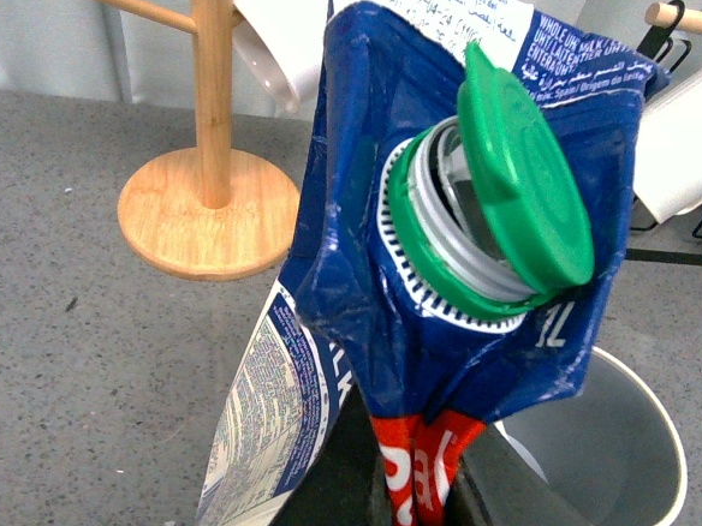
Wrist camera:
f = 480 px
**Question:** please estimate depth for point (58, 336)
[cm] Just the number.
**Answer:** 26.8

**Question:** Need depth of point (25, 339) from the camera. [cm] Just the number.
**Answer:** 26.3

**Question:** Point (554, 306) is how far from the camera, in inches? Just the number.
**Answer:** 2.6

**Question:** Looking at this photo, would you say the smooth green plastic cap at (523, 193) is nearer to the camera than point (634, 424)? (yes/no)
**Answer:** yes

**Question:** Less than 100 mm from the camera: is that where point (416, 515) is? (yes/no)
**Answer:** yes

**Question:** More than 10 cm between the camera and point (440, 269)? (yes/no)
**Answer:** no

